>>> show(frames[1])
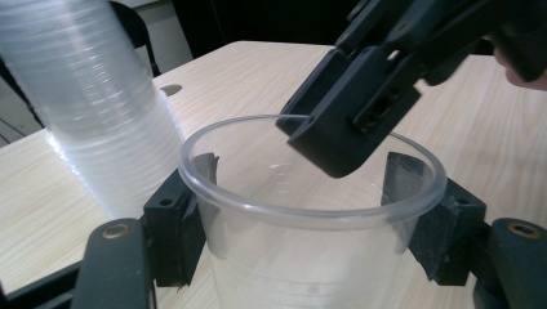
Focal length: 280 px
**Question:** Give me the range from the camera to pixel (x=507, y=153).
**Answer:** 22.3 centimetres

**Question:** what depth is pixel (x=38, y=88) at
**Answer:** 13.6 centimetres

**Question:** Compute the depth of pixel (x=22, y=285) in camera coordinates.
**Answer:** 19.3 centimetres

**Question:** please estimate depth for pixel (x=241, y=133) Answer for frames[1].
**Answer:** 10.6 centimetres

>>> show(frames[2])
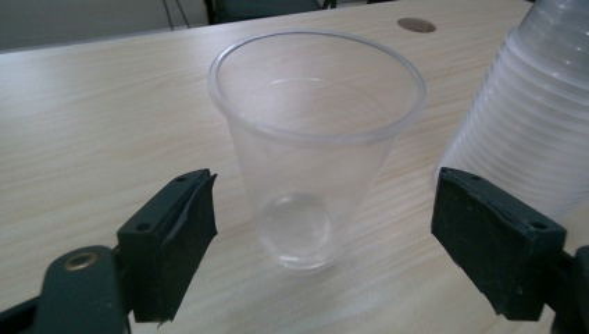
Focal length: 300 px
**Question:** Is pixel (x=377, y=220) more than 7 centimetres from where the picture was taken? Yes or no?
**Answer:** yes

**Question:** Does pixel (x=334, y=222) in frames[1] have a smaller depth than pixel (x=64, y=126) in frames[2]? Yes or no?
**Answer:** yes

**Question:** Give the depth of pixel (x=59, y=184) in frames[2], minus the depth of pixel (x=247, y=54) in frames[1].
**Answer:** -35.8 centimetres

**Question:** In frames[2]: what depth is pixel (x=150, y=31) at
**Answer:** 125.3 centimetres

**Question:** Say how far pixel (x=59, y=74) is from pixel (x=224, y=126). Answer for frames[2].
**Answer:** 16.5 centimetres

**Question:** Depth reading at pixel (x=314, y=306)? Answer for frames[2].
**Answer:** 13.8 centimetres

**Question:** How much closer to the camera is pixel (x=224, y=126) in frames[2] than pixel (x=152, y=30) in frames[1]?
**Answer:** 122.3 centimetres

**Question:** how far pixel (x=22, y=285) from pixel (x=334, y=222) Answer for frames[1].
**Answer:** 24.4 centimetres

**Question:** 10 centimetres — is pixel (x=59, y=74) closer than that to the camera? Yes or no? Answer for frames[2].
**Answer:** no

